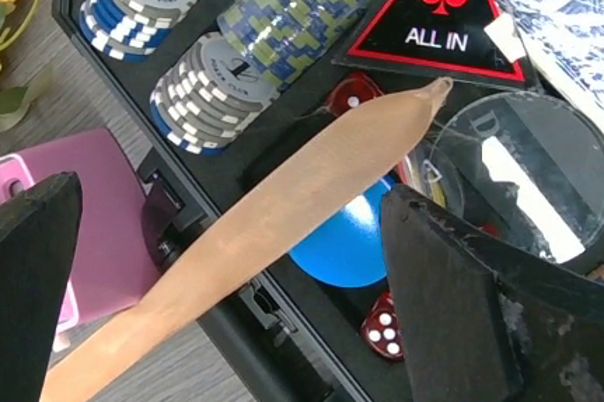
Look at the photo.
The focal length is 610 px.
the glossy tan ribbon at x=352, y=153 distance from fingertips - 0.068 m
